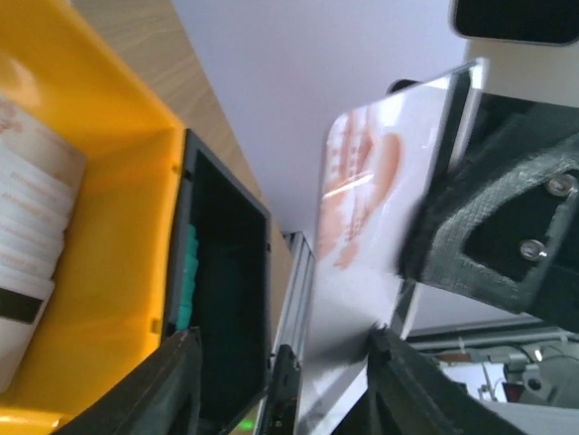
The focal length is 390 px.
- Tell me how far into the scene the point at [119, 208] sits, measured from the camera. Reply in plain English.
- Depth: 8.2 in.
- Judging from the image, how far is the point at [544, 431] from the point at [119, 208]? Reply in plain English.
- I get 15.2 in.
- Between the point at [45, 356] and the point at [557, 65], what's closest to the camera? Reply in plain English.
- The point at [557, 65], it seems.
- Looking at this photo, what's the depth of the point at [578, 212]? Reply in plain English.
- The depth is 4.6 in.
- I'm checking: the point at [338, 95] further than 40 in from the camera?
- no
- Please determine how far apart the point at [45, 356] and the point at [102, 110] are. Reply in plain English.
- Approximately 5.1 in.
- What distance is the point at [102, 110] from the camera at? Reply in plain English.
- Maybe 8.4 in.
- depth from camera for the point at [544, 431]
Reply in plain English.
- The camera is 13.3 in from the point at [544, 431].
